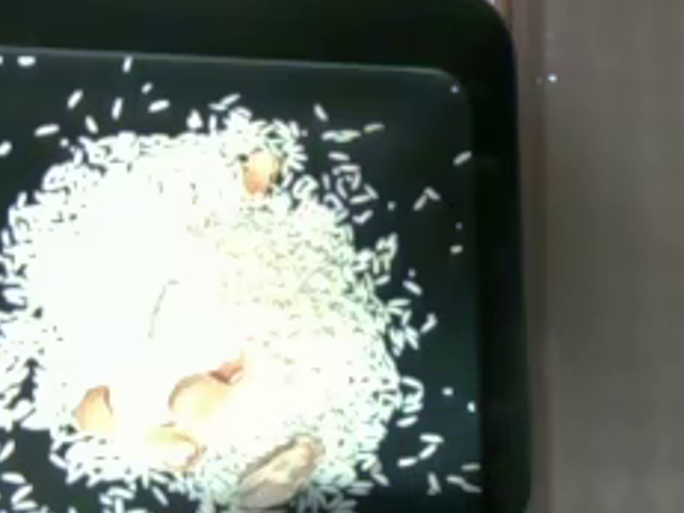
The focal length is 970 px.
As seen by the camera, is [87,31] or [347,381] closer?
[347,381]

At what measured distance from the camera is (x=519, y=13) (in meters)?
0.35

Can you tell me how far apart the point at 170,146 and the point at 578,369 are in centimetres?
15.6

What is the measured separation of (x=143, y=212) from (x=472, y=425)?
127 millimetres

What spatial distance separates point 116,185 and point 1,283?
4.6 centimetres

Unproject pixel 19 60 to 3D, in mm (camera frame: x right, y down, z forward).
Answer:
(-104, -65, 354)

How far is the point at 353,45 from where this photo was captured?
0.34m

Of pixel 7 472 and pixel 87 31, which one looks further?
pixel 87 31

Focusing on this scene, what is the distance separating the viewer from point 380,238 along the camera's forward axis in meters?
0.33

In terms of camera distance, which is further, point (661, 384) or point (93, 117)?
point (93, 117)

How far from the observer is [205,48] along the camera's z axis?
13.80 inches

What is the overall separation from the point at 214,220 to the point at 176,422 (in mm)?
67

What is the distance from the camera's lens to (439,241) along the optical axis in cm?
33.1

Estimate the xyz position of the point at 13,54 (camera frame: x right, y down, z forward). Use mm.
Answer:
(-106, -67, 354)

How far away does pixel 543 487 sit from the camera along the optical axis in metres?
0.30

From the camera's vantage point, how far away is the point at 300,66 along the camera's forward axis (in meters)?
0.35

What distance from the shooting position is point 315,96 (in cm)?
34.8

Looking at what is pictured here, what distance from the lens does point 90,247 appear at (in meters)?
0.33

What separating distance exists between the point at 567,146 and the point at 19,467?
0.20 meters

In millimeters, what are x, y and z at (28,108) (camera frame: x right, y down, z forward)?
(-100, -48, 348)

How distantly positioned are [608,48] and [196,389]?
19.2 cm
